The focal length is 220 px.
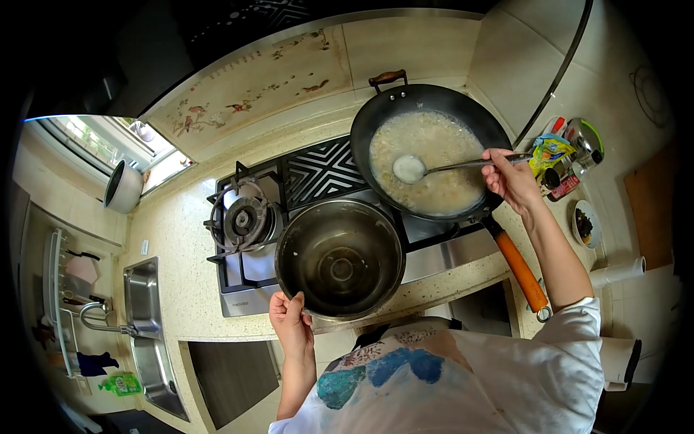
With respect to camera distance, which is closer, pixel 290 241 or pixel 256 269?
pixel 290 241

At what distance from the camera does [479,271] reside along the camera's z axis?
1.533 ft

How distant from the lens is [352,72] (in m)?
0.504

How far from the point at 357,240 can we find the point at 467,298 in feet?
2.991

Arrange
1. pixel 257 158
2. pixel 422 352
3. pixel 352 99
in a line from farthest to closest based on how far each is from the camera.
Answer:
pixel 257 158 → pixel 352 99 → pixel 422 352

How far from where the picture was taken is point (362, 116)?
0.424 meters

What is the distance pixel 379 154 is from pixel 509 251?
1.053 ft

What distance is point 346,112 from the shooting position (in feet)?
2.046

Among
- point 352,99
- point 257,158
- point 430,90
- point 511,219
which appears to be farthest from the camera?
point 257,158

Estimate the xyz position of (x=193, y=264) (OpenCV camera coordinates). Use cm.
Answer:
(-50.6, 13.0, 58.1)

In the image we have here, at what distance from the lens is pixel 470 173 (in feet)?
1.370

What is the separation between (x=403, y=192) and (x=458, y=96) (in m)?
0.281

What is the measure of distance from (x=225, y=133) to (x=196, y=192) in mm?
256

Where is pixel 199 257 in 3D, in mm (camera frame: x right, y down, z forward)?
(-477, 105, 585)

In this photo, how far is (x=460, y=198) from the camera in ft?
1.334

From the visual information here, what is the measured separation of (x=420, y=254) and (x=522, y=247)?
156.3 centimetres

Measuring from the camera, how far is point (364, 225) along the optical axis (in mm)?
496

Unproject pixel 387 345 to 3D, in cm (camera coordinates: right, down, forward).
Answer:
(6.0, 19.3, 31.5)

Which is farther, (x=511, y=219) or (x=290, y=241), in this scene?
(x=511, y=219)

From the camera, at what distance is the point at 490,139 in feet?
1.239

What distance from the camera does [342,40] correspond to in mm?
398

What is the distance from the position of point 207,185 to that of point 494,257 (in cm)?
91.9

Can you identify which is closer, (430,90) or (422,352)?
(422,352)
